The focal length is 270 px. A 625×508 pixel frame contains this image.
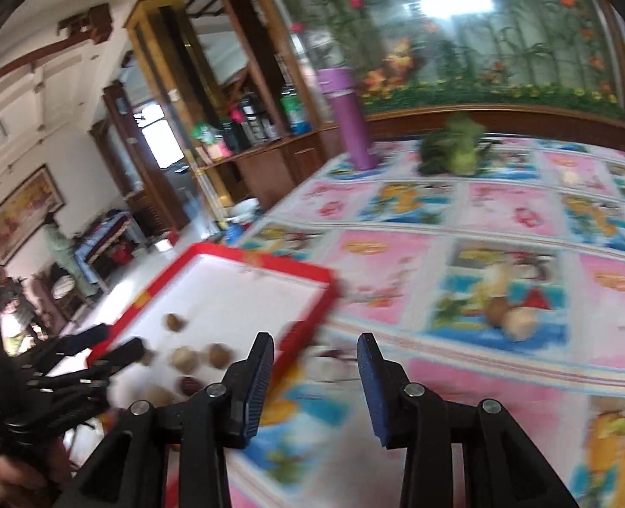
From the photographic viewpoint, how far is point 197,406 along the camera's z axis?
0.07 meters

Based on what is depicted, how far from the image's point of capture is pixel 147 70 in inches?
61.86

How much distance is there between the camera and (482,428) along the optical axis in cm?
5.3

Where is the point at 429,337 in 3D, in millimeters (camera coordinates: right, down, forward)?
(89, 62, 180)

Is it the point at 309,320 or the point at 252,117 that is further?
the point at 252,117

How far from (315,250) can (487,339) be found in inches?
8.91

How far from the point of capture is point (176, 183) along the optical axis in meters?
3.96

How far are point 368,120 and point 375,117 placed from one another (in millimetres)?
38

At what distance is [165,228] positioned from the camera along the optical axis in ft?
11.65

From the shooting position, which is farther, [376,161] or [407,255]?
[376,161]

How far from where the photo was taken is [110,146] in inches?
132.33

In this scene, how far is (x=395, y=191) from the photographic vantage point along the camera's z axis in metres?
0.39

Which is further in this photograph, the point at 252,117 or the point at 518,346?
the point at 252,117

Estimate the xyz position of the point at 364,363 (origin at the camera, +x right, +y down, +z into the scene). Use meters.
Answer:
(0.022, 0.046, 0.103)

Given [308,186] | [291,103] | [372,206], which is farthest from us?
[291,103]

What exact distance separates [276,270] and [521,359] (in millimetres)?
253

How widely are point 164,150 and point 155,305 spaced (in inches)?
203.21

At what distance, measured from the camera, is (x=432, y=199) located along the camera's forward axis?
335 mm

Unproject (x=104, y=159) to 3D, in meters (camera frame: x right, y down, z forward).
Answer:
(-3.700, -1.764, 3.452)

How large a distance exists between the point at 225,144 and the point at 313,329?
1.71 m

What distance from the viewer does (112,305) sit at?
240.3 cm

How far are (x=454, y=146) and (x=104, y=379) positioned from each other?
475 millimetres

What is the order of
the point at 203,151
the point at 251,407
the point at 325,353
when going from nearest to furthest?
the point at 251,407, the point at 325,353, the point at 203,151
